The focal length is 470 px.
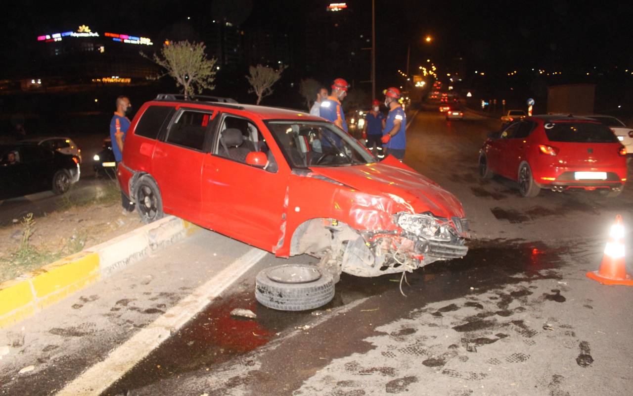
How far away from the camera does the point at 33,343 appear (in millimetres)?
3656

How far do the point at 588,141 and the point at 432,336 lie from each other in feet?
22.4

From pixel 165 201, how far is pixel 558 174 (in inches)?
273

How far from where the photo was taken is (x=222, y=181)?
5410 millimetres

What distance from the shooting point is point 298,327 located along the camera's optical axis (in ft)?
13.2

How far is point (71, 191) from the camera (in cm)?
1087

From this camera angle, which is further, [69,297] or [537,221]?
[537,221]

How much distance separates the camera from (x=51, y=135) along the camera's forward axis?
97.3ft

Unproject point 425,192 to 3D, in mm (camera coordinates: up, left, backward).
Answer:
(54, -1131, -4895)

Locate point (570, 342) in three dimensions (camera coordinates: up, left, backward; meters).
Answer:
(-1.13, -2.00, -3.69)

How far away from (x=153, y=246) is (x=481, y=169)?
8.70m

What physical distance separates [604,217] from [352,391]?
6.64 metres

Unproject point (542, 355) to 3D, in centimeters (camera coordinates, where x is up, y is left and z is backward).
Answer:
(-117, -169, -350)

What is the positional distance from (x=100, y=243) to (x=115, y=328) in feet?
6.33

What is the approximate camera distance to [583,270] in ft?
17.5

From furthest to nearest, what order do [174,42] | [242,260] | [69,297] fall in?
[174,42]
[242,260]
[69,297]

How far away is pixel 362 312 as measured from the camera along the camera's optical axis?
4312 millimetres

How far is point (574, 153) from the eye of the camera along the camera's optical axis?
8.67 metres

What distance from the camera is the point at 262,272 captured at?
477cm

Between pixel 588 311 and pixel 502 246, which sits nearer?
pixel 588 311

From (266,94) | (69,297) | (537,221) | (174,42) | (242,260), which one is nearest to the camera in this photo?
(69,297)

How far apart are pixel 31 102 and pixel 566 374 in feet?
186

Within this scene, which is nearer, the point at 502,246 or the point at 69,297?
the point at 69,297
